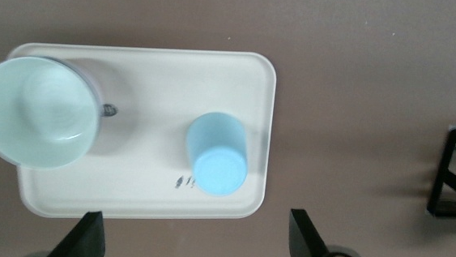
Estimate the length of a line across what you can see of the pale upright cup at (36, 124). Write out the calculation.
Actual span ≈ 11.7 cm
Endpoints: (36, 57), (36, 168)
Apparent span = 168 − 57 = 111 px
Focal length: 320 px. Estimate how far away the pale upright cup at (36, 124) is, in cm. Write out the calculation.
Depth = focal length × actual span ÷ apparent span = 320 × 11.7 ÷ 111 = 33.7 cm
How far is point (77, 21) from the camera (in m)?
0.343
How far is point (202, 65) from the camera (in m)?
0.366
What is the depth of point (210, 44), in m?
0.361
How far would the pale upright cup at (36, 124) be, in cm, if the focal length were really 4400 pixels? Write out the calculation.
Depth = focal length × actual span ÷ apparent span = 4400 × 11.7 ÷ 111 = 463.8 cm
